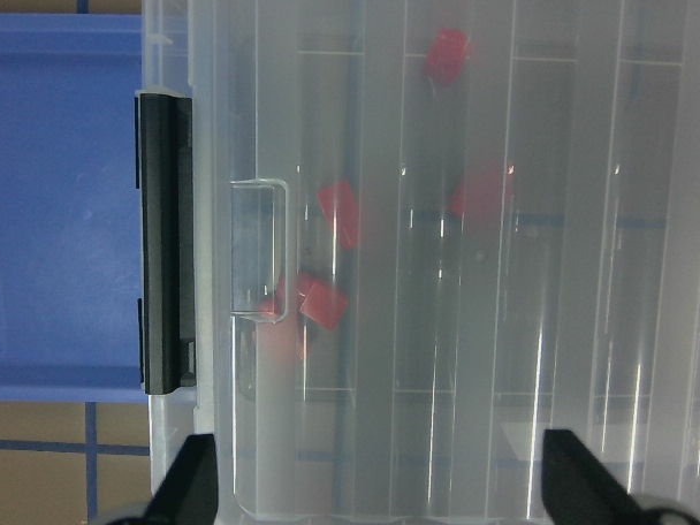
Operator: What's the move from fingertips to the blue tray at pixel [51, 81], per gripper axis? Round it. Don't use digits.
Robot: Left by twenty-six centimetres, up by seventeen centimetres and forward by thirty-two centimetres.
